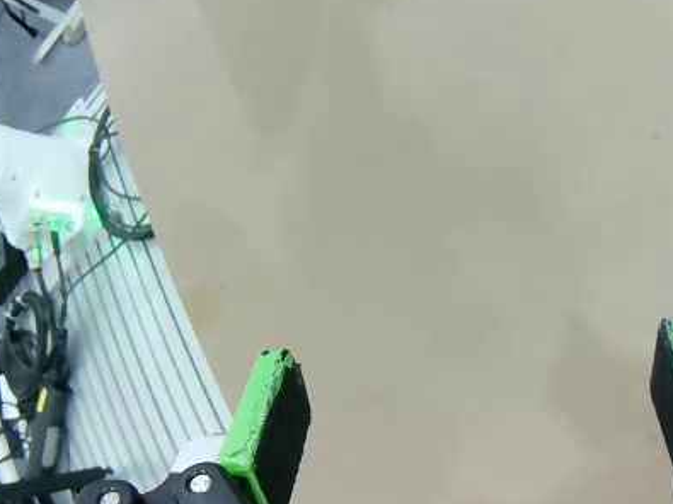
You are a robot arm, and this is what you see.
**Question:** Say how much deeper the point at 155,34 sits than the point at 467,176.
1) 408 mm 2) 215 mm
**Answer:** 2

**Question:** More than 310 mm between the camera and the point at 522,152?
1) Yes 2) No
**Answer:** 1

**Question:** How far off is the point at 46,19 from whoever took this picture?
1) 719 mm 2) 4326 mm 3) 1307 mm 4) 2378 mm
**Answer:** 4

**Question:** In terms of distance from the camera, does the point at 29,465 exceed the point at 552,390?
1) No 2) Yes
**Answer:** 2

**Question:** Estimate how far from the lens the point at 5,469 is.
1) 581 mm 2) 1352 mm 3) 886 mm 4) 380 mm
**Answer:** 3

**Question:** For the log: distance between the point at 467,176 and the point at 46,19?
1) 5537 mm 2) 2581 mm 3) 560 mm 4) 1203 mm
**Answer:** 2

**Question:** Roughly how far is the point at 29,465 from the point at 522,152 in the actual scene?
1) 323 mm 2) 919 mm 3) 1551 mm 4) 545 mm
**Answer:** 2

